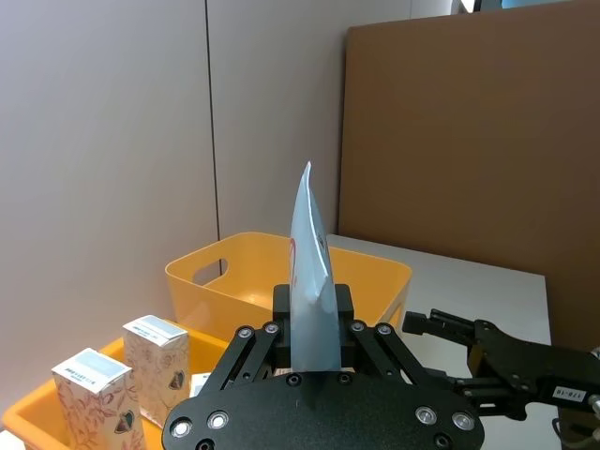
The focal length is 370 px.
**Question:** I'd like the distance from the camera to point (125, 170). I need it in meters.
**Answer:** 0.453m

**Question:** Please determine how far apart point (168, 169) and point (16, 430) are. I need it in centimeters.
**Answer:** 32.8cm

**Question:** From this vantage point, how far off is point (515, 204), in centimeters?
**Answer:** 76.0cm

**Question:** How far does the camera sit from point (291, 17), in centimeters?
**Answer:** 68.6cm

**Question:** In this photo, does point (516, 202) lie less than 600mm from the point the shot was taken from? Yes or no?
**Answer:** no

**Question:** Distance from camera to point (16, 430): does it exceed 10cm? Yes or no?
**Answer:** yes

